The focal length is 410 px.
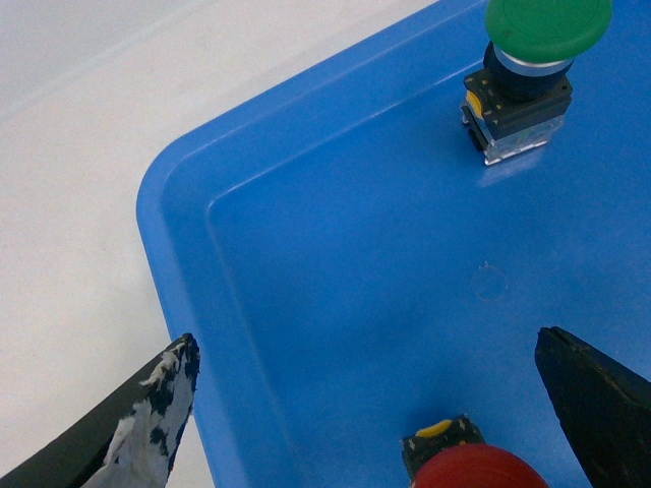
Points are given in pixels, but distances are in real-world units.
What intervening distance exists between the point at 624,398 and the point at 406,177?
145 millimetres

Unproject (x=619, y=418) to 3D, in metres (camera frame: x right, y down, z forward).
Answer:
(0.052, 0.029, 0.074)

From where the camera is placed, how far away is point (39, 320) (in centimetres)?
22.0

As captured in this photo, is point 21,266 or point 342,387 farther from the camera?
point 21,266

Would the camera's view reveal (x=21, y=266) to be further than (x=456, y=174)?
Yes

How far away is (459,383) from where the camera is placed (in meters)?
0.170

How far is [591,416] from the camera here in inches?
3.21

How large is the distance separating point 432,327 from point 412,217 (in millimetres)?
53

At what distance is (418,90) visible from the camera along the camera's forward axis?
0.699 ft

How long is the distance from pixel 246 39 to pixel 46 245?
17.1 centimetres

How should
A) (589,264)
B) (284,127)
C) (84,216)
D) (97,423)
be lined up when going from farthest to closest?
(84,216), (284,127), (589,264), (97,423)

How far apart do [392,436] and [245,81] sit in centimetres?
20.7

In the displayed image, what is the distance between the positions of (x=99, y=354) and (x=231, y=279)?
0.078m

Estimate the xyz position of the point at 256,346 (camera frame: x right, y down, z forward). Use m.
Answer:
(-0.035, 0.042, 0.192)

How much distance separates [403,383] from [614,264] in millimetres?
103

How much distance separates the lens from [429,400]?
0.171 metres

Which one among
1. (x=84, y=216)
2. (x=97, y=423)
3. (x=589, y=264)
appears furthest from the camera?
(x=84, y=216)

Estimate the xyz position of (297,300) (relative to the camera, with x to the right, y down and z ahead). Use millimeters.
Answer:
(-16, 21, 195)

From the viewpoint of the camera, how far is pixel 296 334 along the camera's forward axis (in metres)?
0.190

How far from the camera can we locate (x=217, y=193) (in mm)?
217

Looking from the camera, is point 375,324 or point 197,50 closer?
point 375,324

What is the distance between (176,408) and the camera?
8.6cm

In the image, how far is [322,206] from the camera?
0.677 feet
